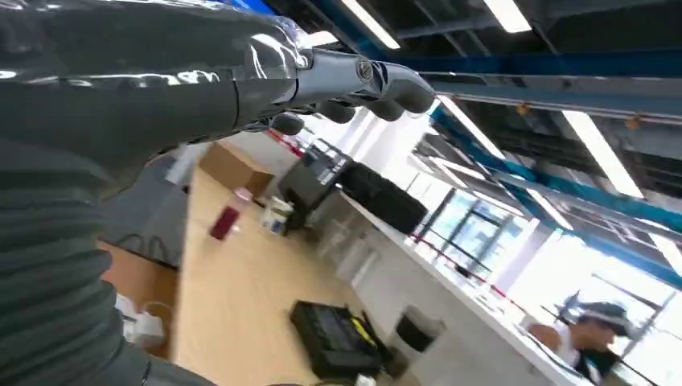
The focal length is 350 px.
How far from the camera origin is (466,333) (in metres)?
0.758

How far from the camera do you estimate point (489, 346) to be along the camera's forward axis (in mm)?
704

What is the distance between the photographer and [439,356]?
2.567 feet

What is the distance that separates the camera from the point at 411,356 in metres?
0.703

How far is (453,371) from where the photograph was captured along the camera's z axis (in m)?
0.739

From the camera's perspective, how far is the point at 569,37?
2406 millimetres

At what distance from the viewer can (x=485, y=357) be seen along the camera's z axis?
699mm

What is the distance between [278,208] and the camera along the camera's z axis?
112.4 cm

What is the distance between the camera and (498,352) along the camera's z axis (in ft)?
2.243
